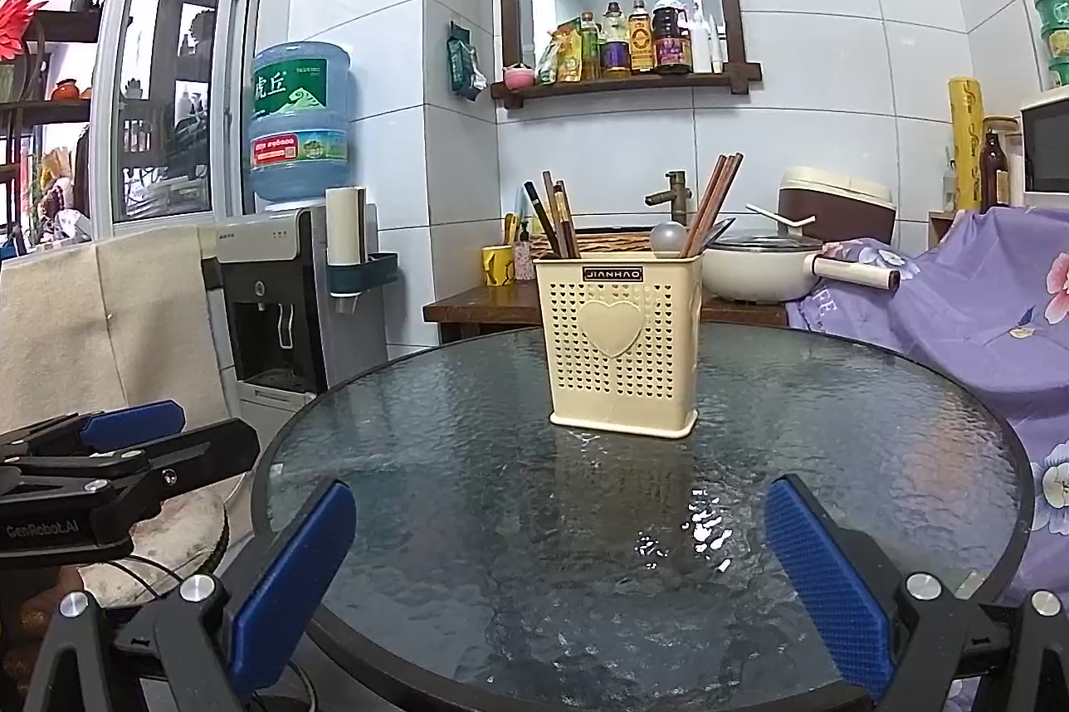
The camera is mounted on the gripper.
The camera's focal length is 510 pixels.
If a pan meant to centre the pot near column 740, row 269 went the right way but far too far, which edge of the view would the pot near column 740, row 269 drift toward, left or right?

left

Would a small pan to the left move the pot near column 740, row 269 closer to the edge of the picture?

yes

